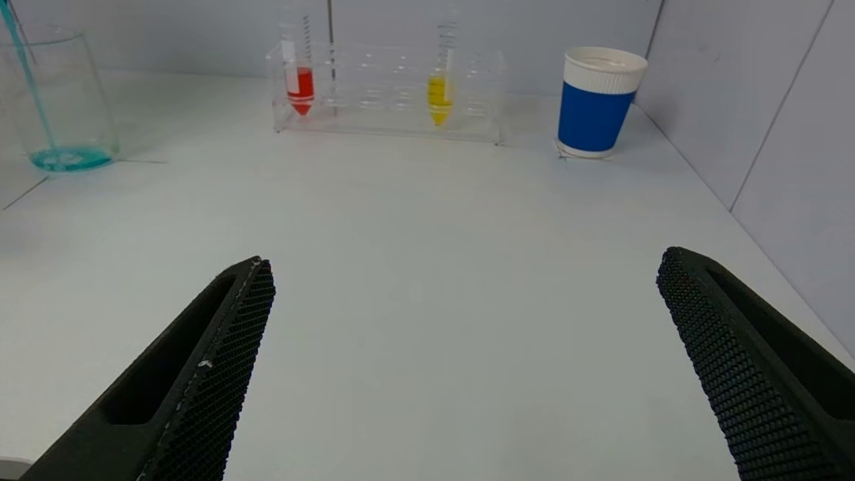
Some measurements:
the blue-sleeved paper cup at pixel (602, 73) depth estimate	45.7 centimetres
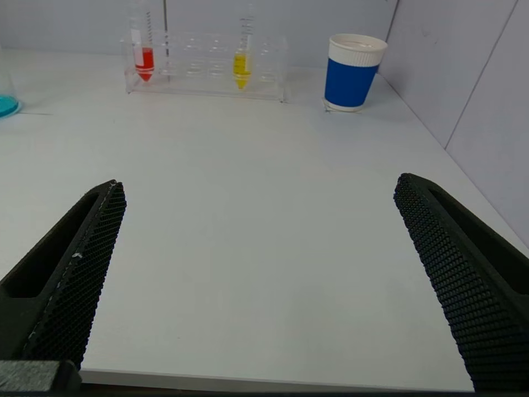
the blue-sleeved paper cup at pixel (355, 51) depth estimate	45.7 centimetres
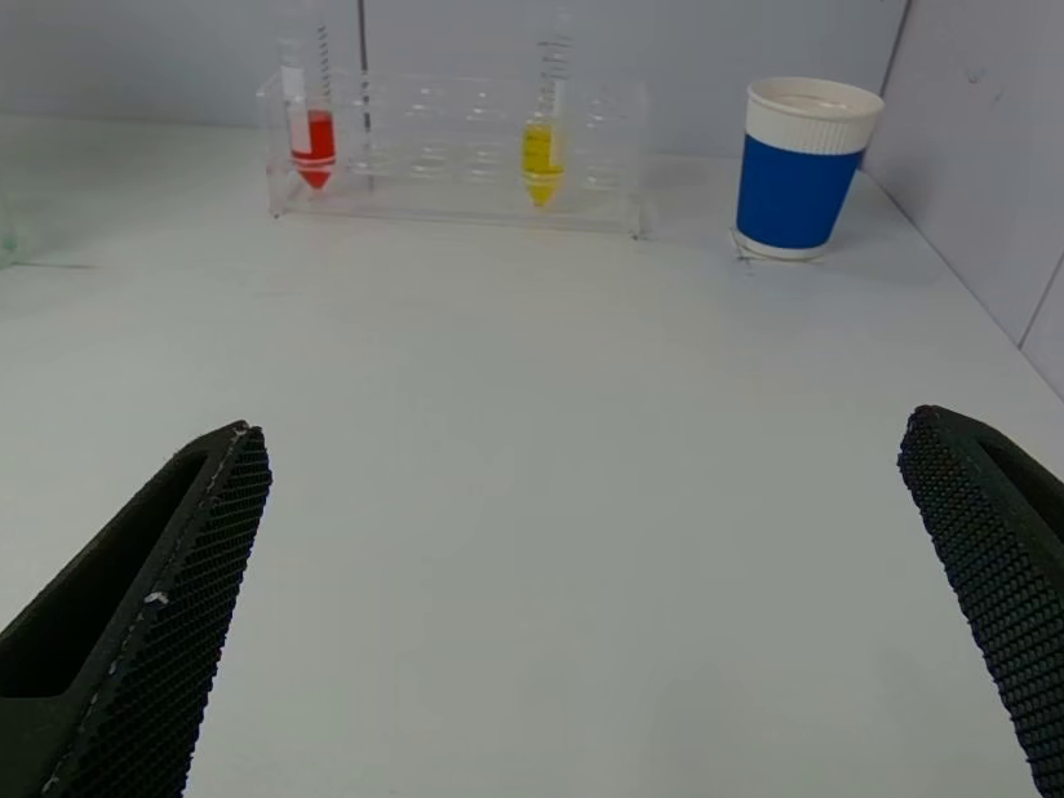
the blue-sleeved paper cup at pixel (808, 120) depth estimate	45.7 centimetres
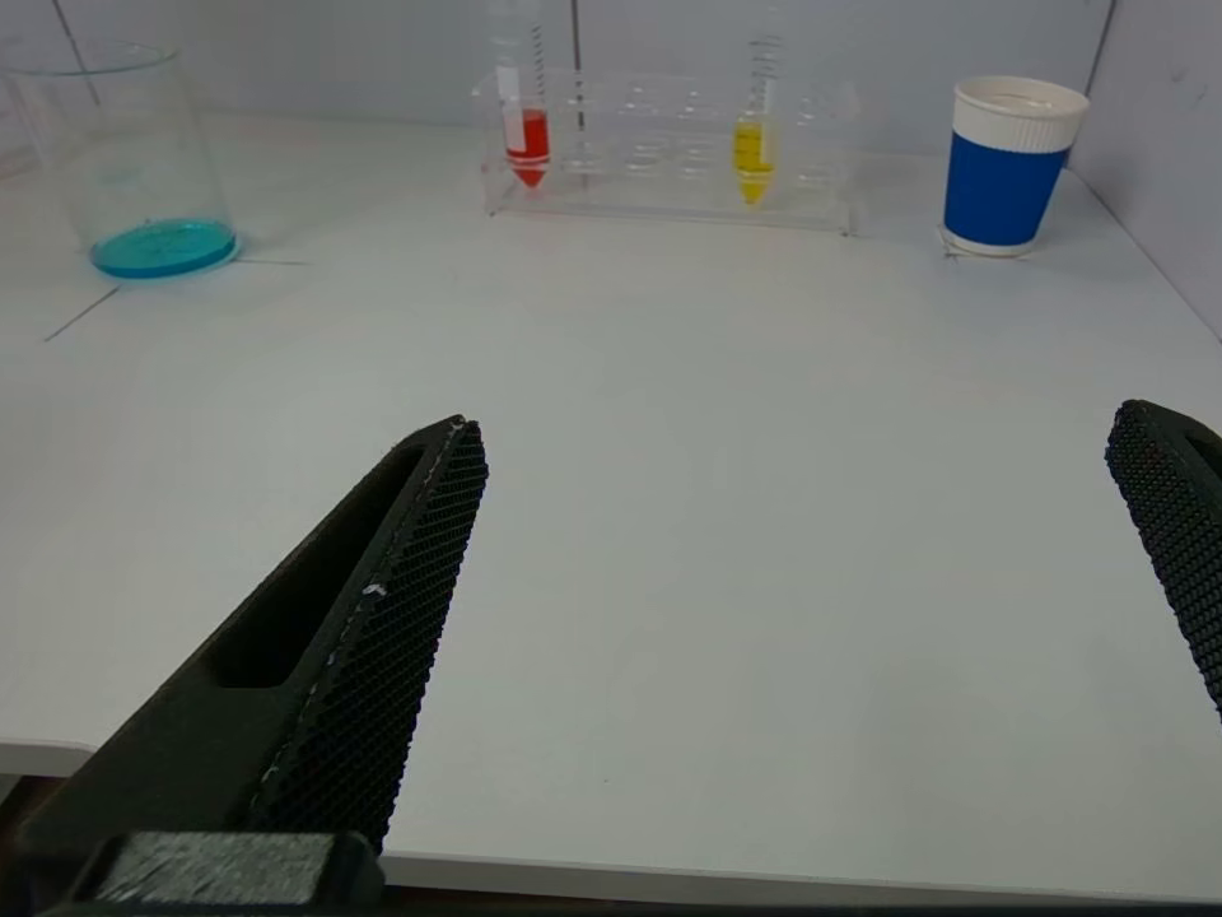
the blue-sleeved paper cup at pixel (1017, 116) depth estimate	45.6 centimetres
